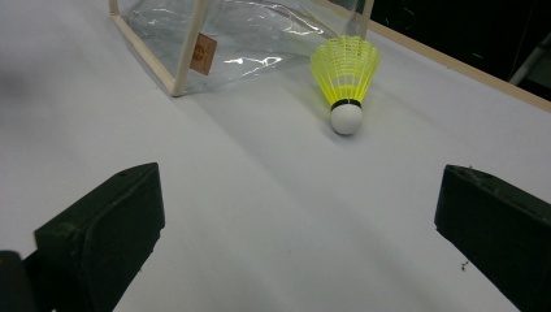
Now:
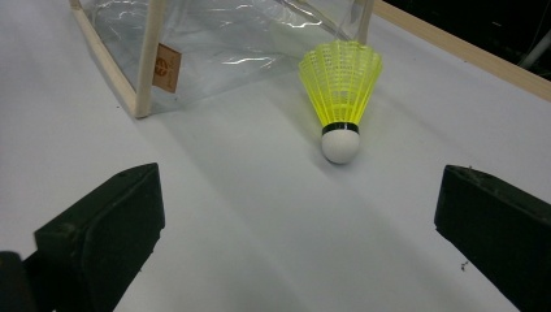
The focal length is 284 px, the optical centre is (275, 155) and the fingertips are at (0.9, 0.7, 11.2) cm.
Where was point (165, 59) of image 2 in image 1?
[203, 45]
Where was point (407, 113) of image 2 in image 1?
[401, 103]
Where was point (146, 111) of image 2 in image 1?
[182, 90]
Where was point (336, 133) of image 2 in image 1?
[343, 108]
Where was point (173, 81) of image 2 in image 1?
[207, 65]
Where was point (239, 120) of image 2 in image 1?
[260, 101]
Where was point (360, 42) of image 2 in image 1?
[361, 38]
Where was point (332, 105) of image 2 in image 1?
[339, 87]
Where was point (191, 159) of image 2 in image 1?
[222, 128]
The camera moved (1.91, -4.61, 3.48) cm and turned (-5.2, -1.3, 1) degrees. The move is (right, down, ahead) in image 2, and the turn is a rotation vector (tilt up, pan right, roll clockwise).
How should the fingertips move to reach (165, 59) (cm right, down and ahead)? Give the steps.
In image 1: (203, 45)
Lens distortion: small
Without the rotation = (203, 45) rotated by (5.2, 1.3, -1) degrees = (205, 16)
Disparity in y = 16 - 59 = -43 px
Pixels from centre = 16 - 155 = -139 px
Depth = (focal length * move down - pixels from centre * move ahead) / disparity = (284 * (-4.61) - (-139) * 3.48) / (-43) = (-1309.24 - (-483.72)) / (-43) = -825.52 / (-43) = 19.2 cm
Right of the camera = (x - centre x) * depth / focal length = (165 - 275) * 19.2 / 284 = -7.4 cm
Down from the camera = (y - centre y) * depth / focal length = (59 - 155) * 19.2 / 284 = -6.5 cm
From the fingertips = (right, down, depth) - fingertips = (-7.4, -6.5, 19.2) - (0.9, 0.7, 11.2) = (-8.3, -7.2, 8.0) cm
Would the fingertips close on that exact spot? no
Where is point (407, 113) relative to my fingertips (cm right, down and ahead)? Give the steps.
In image 1: (401, 103)
Lens distortion: small
Without the rotation = (401, 103) rotated by (5.2, 1.3, -1) degrees = (410, 73)
Disparity in y = 73 - 113 = -40 px
Pixels from centre = 73 - 155 = -82 px
Depth = (focal length * move down - pixels from centre * move ahead) / disparity = (284 * (-4.61) - (-82) * 3.48) / (-40) = (-1309.24 - (-285.36)) / (-40) = -1023.88 / (-40) = 25.6 cm
Right of the camera ~ 12.0 cm
Down from the camera ~ -3.8 cm
From the fingertips = (right, down, depth) - fingertips = (12.0, -3.8, 25.6) - (0.9, 0.7, 11.2) = (11.1, -4.5, 14.4) cm
Would the fingertips close on that exact spot? no
